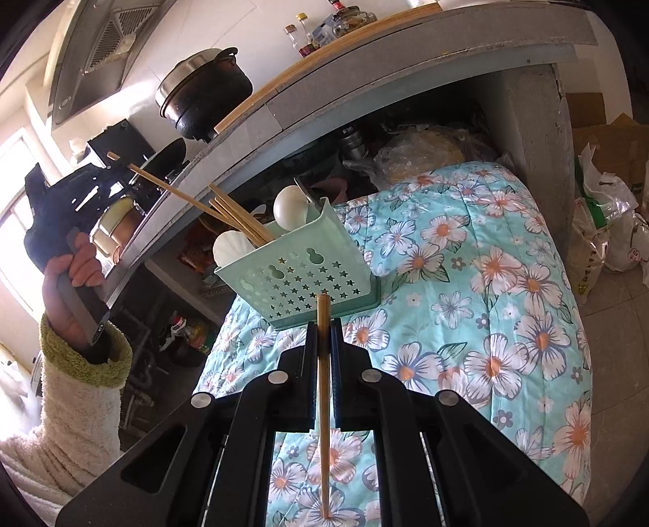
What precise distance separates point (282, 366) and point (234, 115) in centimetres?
43.6

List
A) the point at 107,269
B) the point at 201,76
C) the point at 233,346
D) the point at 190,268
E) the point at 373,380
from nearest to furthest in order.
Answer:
the point at 373,380, the point at 233,346, the point at 201,76, the point at 190,268, the point at 107,269

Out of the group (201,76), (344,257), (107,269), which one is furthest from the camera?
(107,269)

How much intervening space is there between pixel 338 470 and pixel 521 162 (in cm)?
57.8

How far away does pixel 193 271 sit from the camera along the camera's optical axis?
1.12 meters

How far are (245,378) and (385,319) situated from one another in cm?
23.8

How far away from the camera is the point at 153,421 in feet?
3.88

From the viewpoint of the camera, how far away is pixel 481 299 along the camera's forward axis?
0.22m

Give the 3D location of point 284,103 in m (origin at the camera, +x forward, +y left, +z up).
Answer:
(0.328, 0.059, 0.257)

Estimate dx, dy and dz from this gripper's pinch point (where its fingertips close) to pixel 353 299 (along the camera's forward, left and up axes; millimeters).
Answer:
(190, -39, -4)

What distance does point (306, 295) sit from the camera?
330mm

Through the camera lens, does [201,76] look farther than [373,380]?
Yes

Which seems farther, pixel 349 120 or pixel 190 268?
pixel 190 268

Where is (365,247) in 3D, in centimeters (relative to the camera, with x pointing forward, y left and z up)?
(39.9, -7.0, 3.3)

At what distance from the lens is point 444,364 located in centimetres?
21.0

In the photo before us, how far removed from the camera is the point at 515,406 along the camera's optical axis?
13.5cm

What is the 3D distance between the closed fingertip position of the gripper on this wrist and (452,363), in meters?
0.15

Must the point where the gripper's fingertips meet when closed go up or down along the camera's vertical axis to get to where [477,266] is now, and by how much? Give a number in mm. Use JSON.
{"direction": "up", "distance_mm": 39}

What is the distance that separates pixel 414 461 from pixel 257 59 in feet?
3.56

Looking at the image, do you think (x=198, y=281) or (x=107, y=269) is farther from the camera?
(x=107, y=269)

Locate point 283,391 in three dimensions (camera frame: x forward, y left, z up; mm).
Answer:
(76, 13, -41)

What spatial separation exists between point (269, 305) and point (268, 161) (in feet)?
0.95

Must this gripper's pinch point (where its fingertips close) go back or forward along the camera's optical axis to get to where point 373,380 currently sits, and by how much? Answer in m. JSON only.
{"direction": "back", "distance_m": 0.053}

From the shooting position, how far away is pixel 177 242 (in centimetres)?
107.8

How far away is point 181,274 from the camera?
106.9cm

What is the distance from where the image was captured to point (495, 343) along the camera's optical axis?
0.18m

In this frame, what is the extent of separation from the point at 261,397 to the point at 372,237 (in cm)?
36.6
